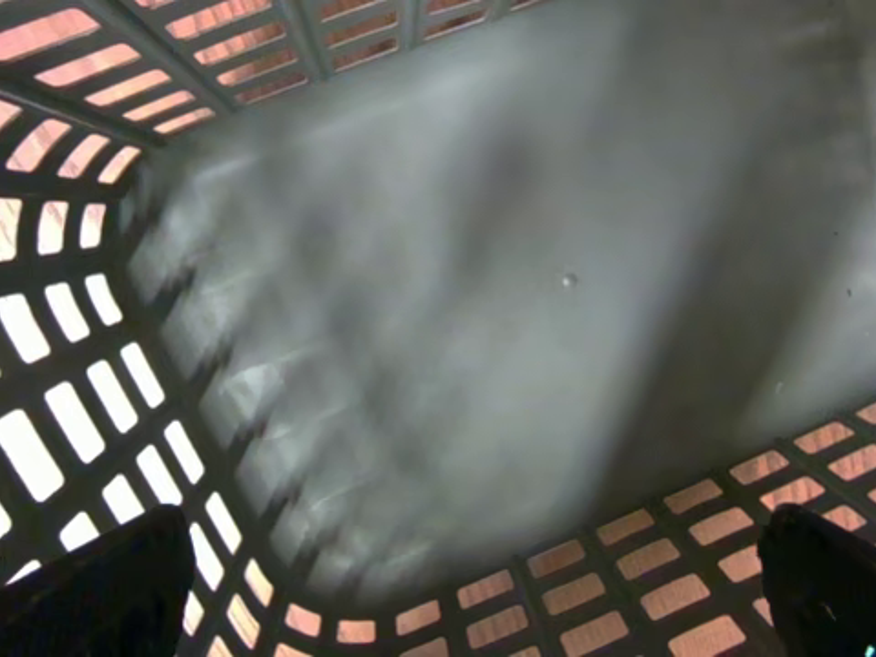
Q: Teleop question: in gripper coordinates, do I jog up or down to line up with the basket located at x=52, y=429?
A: Go down.
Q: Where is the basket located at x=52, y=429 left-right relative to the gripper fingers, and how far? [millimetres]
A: Just about 127 millimetres to the left.
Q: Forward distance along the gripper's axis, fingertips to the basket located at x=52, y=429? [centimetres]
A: Roughly 7.5 centimetres ahead of the tips.
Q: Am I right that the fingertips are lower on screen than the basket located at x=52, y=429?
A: Yes.
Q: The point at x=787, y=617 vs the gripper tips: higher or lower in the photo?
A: The point at x=787, y=617 is lower in the photo.
